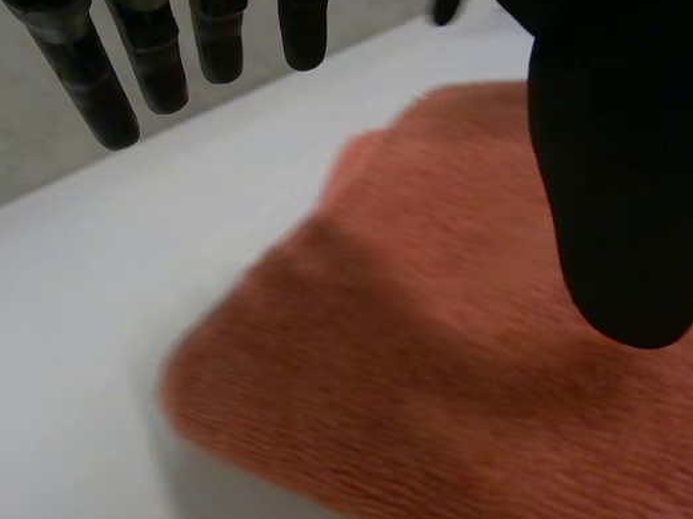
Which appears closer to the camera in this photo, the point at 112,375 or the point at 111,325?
the point at 112,375

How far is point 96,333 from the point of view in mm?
279

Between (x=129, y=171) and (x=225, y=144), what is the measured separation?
0.118m

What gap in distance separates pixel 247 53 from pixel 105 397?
587 millimetres

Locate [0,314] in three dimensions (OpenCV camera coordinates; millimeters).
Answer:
(-231, 37, 336)

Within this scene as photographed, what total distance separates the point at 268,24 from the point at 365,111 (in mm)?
327

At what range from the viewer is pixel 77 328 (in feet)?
0.952

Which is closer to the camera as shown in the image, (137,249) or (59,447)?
(59,447)

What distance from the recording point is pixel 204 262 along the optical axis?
31.1 centimetres

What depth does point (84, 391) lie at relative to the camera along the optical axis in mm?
238

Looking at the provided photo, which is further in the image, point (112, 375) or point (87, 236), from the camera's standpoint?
point (87, 236)

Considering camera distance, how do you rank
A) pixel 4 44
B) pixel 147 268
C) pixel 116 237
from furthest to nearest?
pixel 4 44 → pixel 116 237 → pixel 147 268

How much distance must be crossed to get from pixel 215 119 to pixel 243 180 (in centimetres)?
26.8

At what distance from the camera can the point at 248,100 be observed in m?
0.674

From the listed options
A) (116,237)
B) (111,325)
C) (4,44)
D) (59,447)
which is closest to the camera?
(59,447)

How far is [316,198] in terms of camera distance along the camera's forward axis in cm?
34.3

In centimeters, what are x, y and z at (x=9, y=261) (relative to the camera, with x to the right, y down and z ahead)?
(-28.1, 0.2, 42.0)

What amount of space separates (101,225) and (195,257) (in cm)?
15.4

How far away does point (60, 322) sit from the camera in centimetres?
30.1

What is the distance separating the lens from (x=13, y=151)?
60.0 cm

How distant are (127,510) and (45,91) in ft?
1.893

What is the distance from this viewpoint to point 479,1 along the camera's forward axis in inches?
29.91

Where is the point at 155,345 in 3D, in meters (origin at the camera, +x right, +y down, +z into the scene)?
(-0.095, 0.043, 0.253)
